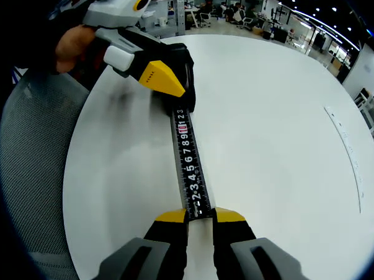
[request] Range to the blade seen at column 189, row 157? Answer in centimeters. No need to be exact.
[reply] I'd say 13 cm.
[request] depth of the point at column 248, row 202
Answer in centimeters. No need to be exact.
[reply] 12 cm or so.
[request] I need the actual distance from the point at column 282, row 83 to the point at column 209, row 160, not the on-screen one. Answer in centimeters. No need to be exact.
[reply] Around 26 cm.
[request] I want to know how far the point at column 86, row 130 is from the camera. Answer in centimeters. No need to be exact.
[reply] About 19 cm.
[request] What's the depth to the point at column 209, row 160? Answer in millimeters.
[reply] 146 mm from the camera.
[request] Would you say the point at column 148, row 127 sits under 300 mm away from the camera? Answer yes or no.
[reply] Yes.
